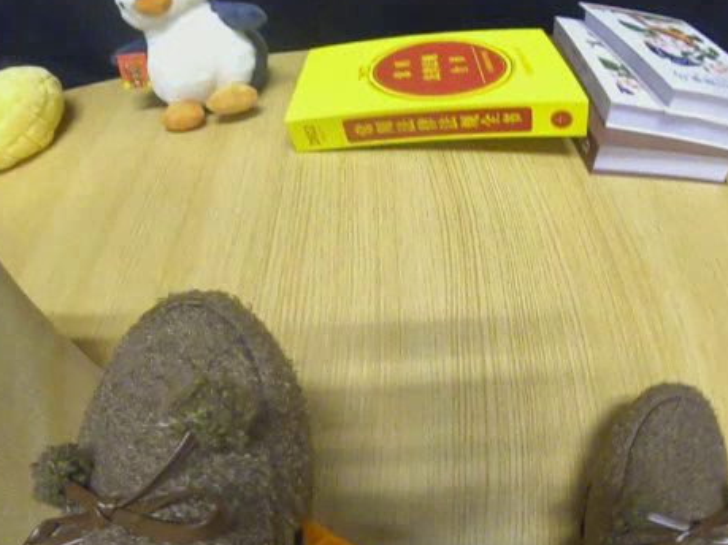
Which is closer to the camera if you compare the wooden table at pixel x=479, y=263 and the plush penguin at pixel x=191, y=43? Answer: Pretty sure it's the wooden table.
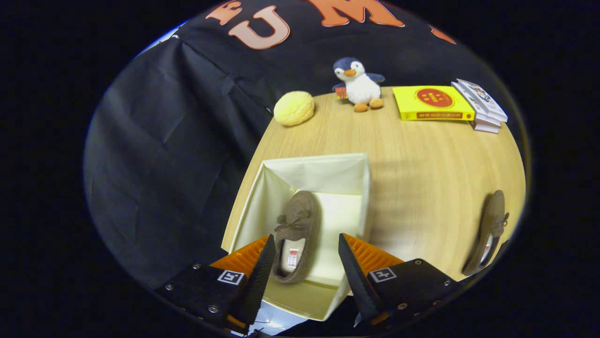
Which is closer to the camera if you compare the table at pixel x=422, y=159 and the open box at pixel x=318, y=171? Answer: Pretty sure it's the open box.
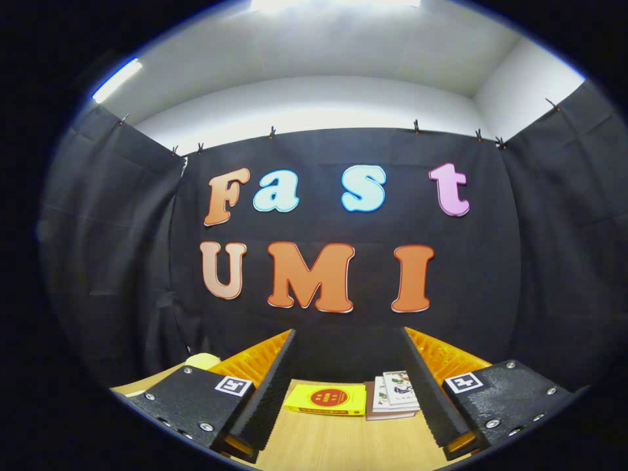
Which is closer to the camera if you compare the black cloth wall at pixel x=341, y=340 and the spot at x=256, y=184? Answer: Pretty sure it's the black cloth wall at pixel x=341, y=340.
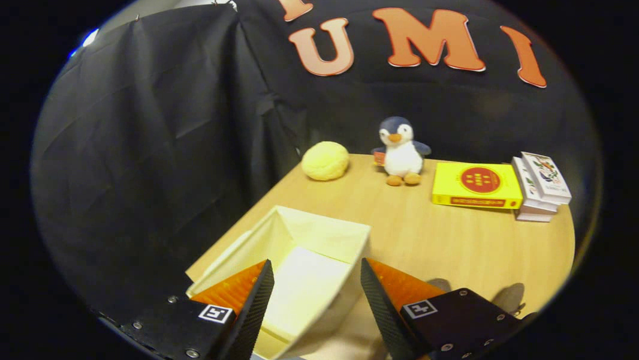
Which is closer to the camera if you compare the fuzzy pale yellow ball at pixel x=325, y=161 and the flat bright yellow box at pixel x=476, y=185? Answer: Pretty sure it's the flat bright yellow box.
